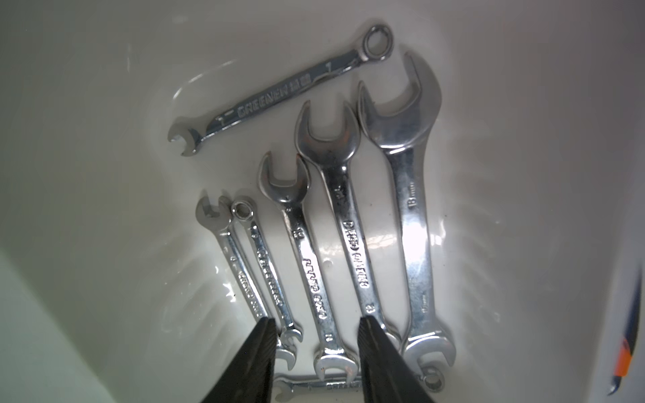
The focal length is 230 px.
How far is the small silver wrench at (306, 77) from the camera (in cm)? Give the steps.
Actual size ≈ 10.5 cm
Endpoints: (184, 139), (392, 35)
Apparent size = √((392 - 184)² + (139 - 35)²) = 233 px
Distance = focal length · actual size / apparent size = 230 · 10.5 / 233 = 10.4 cm
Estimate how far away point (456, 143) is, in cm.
10.4
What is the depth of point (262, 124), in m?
0.109
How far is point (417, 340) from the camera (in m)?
0.146
